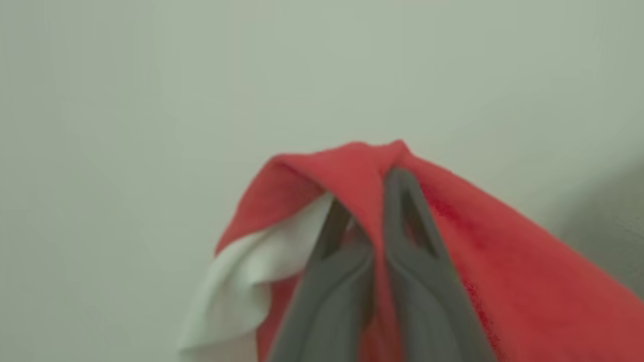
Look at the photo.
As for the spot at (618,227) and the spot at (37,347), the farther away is the spot at (618,227).
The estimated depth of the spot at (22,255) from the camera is 48 centimetres.
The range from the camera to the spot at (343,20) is 50 centimetres.
